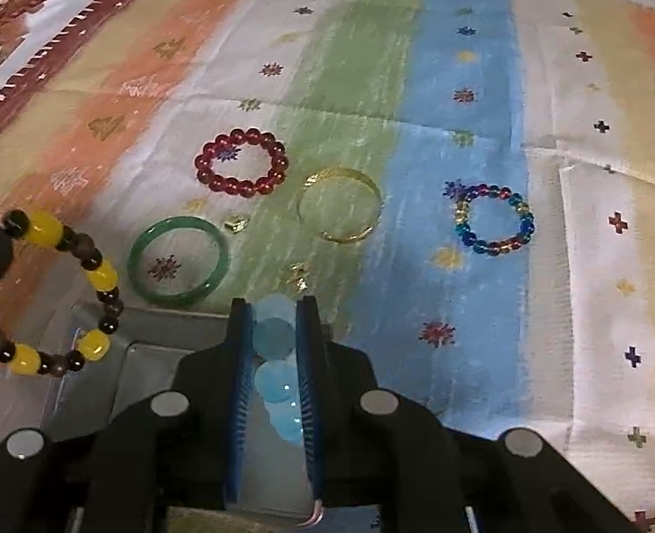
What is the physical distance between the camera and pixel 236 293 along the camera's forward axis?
0.309 metres

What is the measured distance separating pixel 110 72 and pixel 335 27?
10.28 inches

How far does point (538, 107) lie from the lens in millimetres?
394

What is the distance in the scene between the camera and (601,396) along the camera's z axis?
0.812 feet

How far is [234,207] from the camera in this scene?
1.142ft

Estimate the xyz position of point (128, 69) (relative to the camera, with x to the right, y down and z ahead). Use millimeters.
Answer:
(-219, -216, 451)

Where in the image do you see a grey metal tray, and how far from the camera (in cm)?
[155, 364], 26.9 cm

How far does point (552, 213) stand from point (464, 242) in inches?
3.17

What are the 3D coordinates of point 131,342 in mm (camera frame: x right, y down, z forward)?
(-121, 51, 274)

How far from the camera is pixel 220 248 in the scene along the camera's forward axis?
0.325 meters

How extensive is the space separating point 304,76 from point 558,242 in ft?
0.914

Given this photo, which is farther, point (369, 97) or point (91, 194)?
point (369, 97)

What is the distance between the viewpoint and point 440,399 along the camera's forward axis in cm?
25.7

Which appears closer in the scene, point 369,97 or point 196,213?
point 196,213

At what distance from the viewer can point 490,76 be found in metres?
0.417

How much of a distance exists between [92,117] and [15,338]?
24.1 cm

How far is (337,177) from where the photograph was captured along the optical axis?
35.9cm

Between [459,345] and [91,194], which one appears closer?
[459,345]
